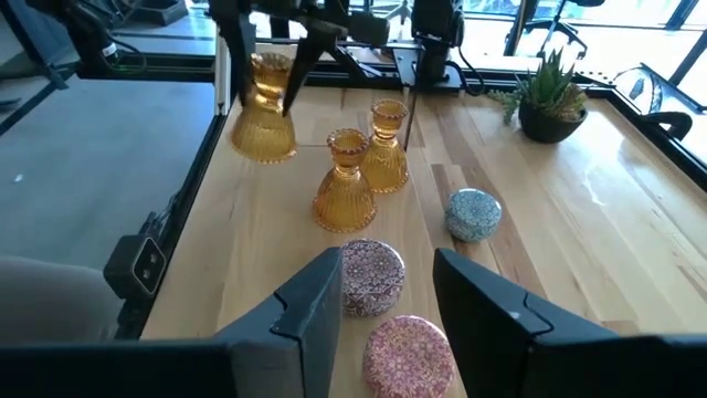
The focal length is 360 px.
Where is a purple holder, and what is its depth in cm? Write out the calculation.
Position in the image: (370, 275)
Opposite edges: (372, 239), (375, 316)
Span in pixels = √((375 - 372)² + (316 - 239)²) = 77 px
Physical span ≈ 6.3 cm
Distance from the camera = focal length · physical span / span in pixels = 360 · 6.3 / 77 = 29.5 cm
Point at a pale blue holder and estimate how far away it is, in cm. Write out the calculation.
Position in the image: (475, 213)
Opposite edges: (446, 208), (498, 223)
Span in pixels = √((498 - 446)² + (223 - 208)²) = 54 px
Physical span ≈ 6.0 cm
Distance from the camera = focal length · physical span / span in pixels = 360 · 6.0 / 54 = 40.0 cm
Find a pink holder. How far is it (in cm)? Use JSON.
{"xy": [409, 348], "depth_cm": 24.8}
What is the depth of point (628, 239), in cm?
45.1
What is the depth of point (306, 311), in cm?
6.6
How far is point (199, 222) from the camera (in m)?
0.423
